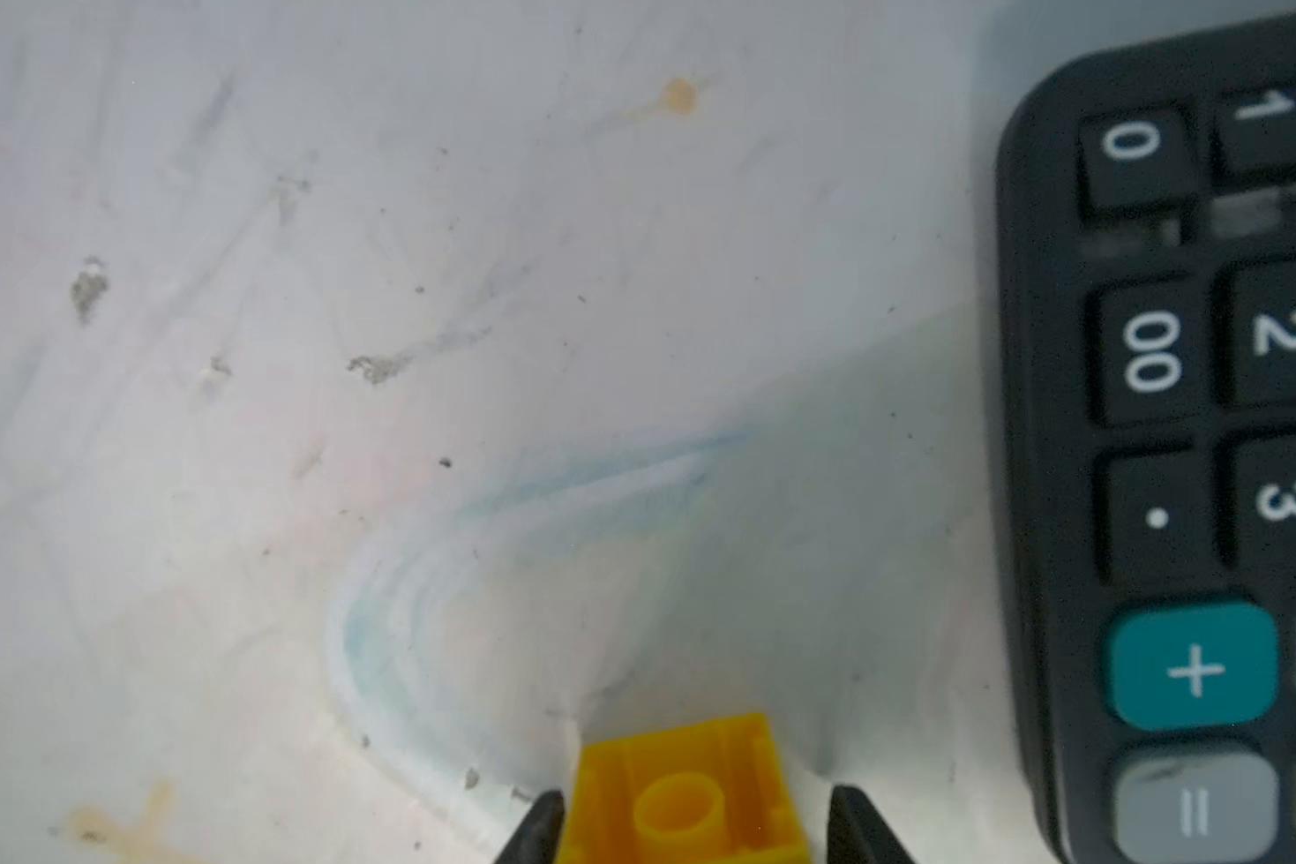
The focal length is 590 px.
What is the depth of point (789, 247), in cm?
8.9
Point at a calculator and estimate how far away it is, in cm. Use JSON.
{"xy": [1279, 414], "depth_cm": 7.8}
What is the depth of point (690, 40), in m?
0.09
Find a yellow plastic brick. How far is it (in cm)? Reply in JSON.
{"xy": [685, 862], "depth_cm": 7.1}
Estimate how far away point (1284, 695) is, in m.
0.08
